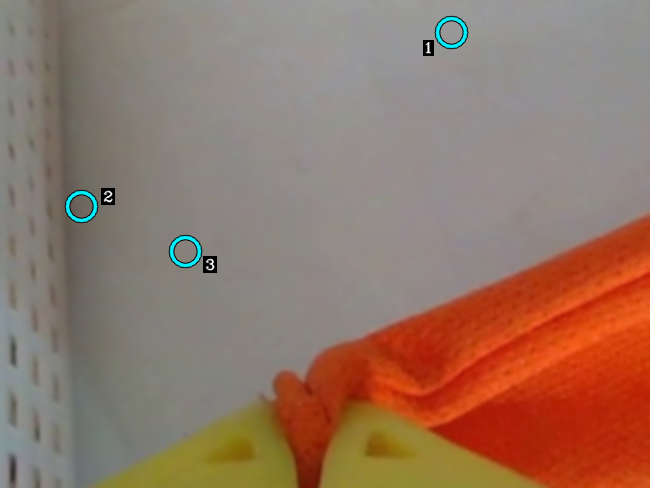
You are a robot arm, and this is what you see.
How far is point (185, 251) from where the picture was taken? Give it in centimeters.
I'd say 20.2 cm.
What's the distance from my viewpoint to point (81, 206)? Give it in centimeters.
It's roughly 21.4 cm from the lens.
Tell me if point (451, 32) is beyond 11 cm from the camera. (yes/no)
Yes.
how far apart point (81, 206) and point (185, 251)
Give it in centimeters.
Around 3.4 cm.
